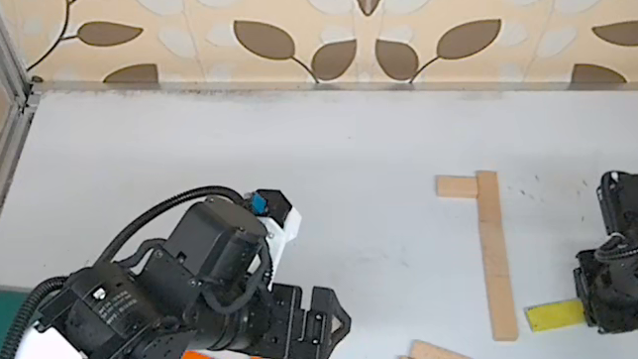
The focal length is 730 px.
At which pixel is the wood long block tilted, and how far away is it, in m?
(489, 213), 1.063 m
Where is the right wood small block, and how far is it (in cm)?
(449, 187), 109.2 cm
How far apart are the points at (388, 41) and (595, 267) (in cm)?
49.9
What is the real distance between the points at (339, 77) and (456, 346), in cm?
51.9
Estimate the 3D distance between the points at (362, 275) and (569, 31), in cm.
53.1
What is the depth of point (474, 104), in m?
1.215
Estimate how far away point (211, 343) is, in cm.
58.3
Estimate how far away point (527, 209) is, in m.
1.077
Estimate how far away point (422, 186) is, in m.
1.094
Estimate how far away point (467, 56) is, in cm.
121.3
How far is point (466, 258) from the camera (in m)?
1.020
